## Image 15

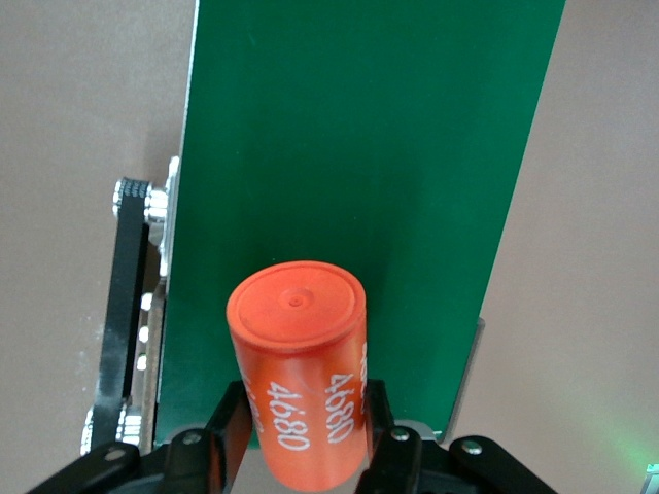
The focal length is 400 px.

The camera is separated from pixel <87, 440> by 0.169 metres.
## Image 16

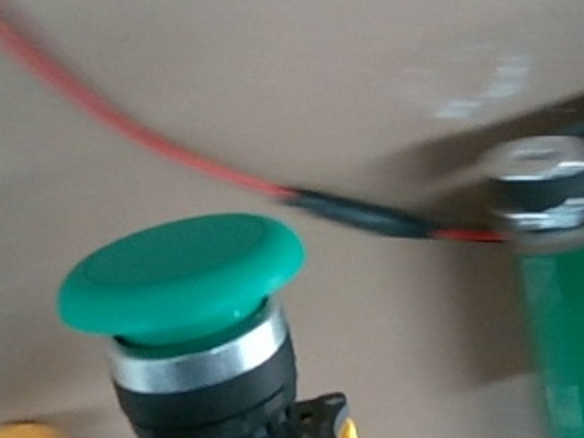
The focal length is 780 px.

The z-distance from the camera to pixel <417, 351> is 0.320 metres.
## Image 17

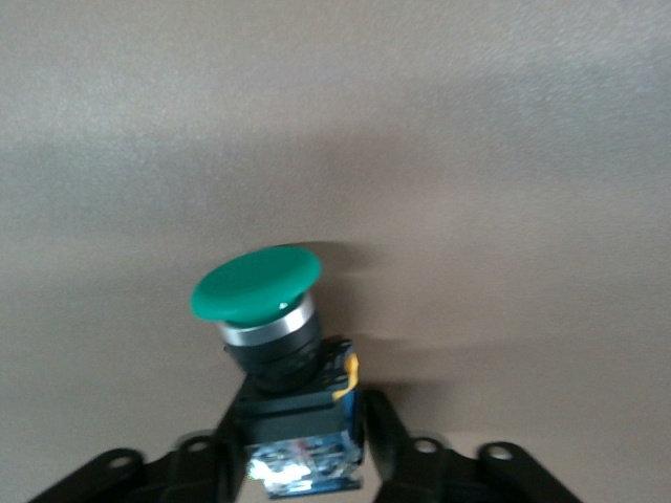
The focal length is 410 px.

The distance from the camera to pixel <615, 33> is 0.106 metres.
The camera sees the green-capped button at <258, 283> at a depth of 0.115 metres.
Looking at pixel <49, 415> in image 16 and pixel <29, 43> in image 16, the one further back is pixel <49, 415> in image 16.
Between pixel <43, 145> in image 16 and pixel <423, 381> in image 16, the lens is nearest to pixel <43, 145> in image 16.
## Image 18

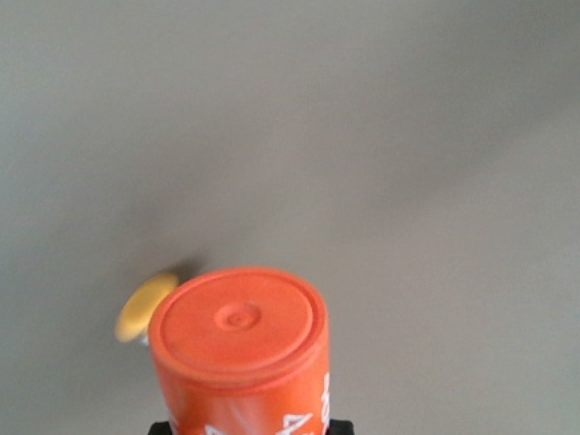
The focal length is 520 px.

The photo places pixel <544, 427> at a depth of 0.406 metres.
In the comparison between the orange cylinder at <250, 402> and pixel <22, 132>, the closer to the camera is the orange cylinder at <250, 402>.
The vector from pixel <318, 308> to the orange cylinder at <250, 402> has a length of 0.031 metres.
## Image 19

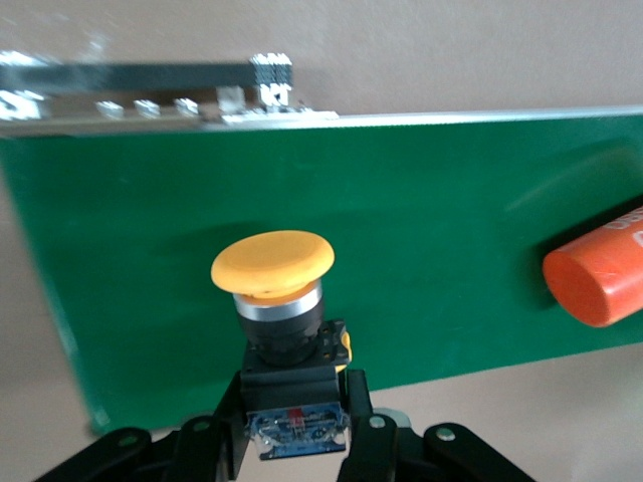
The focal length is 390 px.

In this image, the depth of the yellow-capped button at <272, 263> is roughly 0.113 metres.
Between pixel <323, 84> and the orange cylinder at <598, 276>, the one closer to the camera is the orange cylinder at <598, 276>.
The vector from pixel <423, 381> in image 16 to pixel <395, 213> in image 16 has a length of 0.081 metres.
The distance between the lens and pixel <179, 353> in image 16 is 0.118 metres.
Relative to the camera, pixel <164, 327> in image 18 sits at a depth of 0.132 metres.
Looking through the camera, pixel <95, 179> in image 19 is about 0.152 metres away.
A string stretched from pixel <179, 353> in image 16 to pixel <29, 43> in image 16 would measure 0.167 metres.
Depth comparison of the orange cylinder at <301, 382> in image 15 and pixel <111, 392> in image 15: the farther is pixel <111, 392> in image 15.
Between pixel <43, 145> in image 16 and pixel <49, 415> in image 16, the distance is 0.112 metres.
